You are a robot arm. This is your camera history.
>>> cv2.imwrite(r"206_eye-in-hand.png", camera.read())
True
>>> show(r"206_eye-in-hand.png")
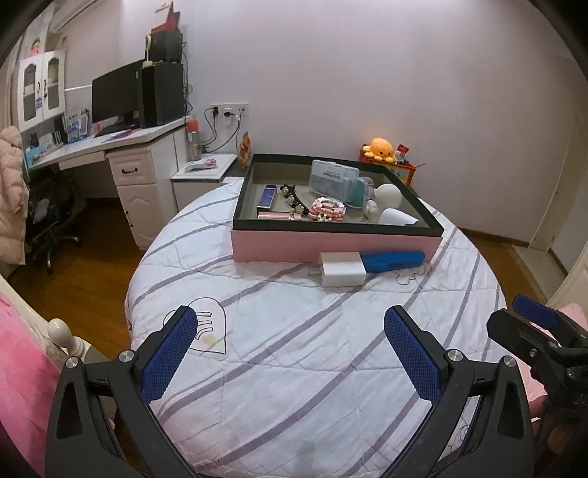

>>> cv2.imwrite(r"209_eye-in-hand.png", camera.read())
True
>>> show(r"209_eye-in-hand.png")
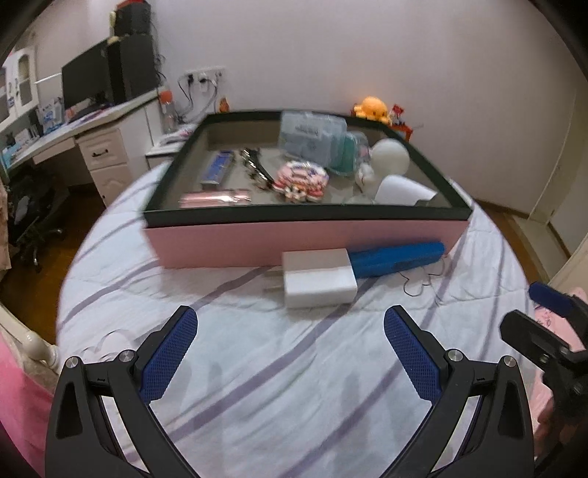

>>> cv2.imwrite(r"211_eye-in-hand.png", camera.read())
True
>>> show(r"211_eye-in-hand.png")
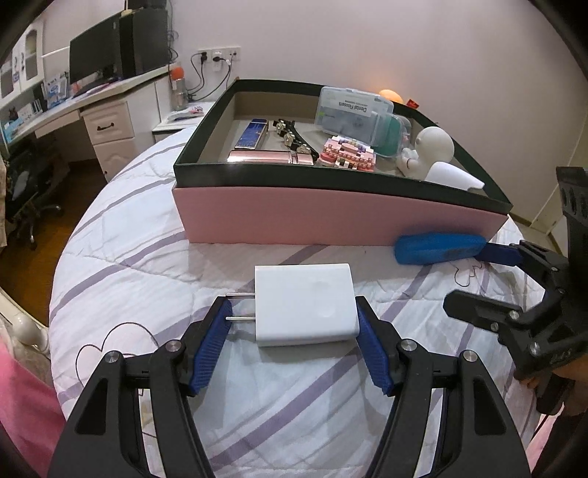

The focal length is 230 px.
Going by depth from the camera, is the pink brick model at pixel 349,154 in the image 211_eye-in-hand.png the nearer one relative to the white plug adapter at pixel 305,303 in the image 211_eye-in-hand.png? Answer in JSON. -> {"estimate": false}
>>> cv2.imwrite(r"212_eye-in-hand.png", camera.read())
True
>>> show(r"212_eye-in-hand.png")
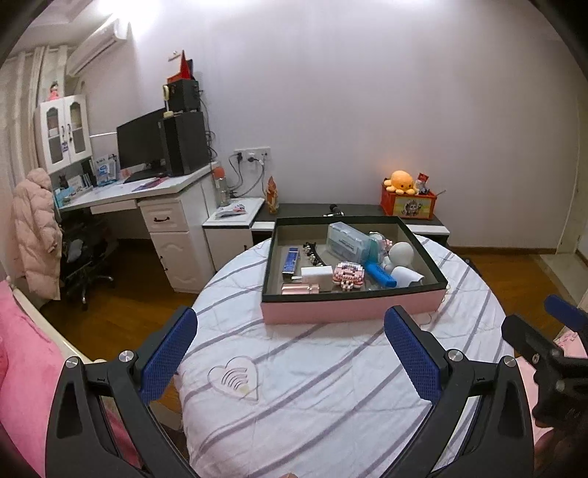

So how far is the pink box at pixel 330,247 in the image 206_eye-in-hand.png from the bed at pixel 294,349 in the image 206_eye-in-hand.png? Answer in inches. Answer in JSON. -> {"estimate_in": 5.0}
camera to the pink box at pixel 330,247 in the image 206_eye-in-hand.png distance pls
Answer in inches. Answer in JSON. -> {"estimate_in": 10.5}
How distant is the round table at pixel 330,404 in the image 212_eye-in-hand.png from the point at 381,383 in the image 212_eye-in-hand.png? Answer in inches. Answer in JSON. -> {"estimate_in": 2.7}
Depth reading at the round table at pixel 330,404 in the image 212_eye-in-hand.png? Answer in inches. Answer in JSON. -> {"estimate_in": 8.0}
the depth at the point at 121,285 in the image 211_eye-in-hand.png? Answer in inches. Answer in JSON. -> {"estimate_in": 4.4}
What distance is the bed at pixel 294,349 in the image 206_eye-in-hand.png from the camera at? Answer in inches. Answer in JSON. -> {"estimate_in": 7.3}
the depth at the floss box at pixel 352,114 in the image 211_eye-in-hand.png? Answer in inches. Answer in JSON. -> {"estimate_in": 8.4}
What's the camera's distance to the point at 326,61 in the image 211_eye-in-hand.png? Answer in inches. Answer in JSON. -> {"estimate_in": 36.4}
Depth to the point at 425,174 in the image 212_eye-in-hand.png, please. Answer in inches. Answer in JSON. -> {"estimate_in": 51.5}
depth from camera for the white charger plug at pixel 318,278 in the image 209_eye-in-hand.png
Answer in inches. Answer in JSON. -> {"estimate_in": 6.0}
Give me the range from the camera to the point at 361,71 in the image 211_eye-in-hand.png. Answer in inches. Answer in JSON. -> {"estimate_in": 37.4}
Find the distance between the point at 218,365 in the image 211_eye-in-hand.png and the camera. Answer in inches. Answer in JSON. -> {"estimate_in": 3.7}
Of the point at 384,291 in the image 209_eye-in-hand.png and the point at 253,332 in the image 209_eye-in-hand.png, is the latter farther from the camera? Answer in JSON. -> {"estimate": false}
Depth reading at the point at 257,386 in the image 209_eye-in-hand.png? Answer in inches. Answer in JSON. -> {"estimate_in": 4.5}
